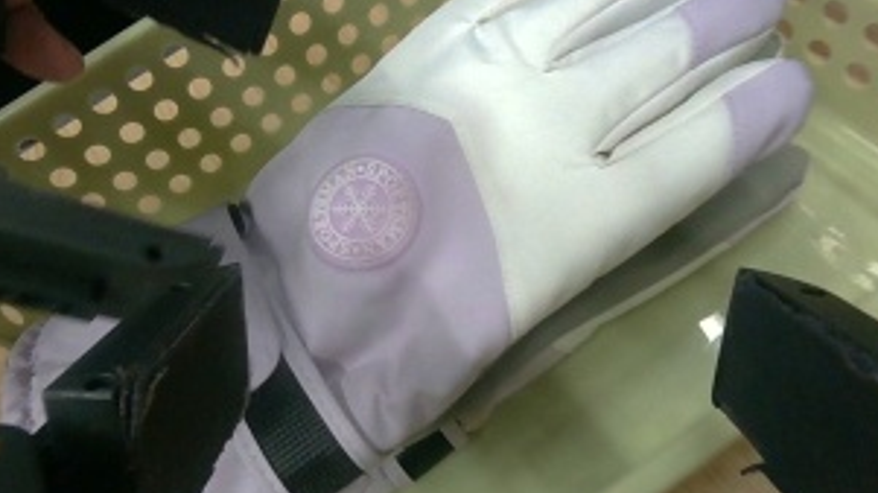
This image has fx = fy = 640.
How wide must the gripper open to fit around the round embossed badge? Measure in centimetres. Roughly is fine. Answer: 3
What distance separates the round embossed badge from the camera? Measure in centimetres. Roughly is fine. Answer: 16
How far is the glove at (573,106) away from the round embossed badge at (366,199)? Measure in centimetres. Roughly is fine. Answer: 6
